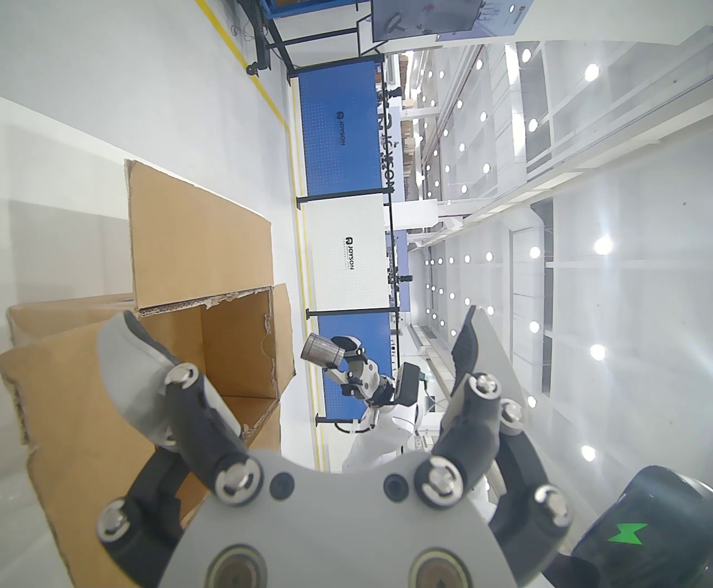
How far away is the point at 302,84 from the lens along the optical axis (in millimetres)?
2990

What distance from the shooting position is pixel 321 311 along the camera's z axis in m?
3.290

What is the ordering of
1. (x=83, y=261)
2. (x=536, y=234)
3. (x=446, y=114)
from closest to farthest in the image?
(x=83, y=261) < (x=536, y=234) < (x=446, y=114)

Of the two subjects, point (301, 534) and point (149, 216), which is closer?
point (301, 534)

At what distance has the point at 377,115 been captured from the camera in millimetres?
2883

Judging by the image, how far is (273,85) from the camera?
2.527 m

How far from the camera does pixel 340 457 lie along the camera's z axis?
3521 mm

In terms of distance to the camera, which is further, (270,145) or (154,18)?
(270,145)

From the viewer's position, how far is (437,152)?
6619mm

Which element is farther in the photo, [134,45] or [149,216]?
[134,45]

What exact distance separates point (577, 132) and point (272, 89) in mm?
4017

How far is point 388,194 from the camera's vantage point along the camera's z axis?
9.730ft

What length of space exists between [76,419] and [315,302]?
306.5cm

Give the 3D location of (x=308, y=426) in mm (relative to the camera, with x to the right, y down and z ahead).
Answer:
(-387, 1519, 3162)

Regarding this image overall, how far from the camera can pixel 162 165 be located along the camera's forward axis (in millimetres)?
1225

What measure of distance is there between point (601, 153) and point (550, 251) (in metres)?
1.649

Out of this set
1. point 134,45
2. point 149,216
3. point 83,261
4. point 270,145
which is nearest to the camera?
point 149,216

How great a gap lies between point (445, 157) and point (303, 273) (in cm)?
542.6

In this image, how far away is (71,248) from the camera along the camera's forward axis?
294mm

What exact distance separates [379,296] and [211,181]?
2.106m

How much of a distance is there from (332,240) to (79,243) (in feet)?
9.547

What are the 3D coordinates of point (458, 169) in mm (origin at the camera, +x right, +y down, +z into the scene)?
(2794, -3065, 6208)

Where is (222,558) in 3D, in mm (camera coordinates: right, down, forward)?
(-22, 49, 47)
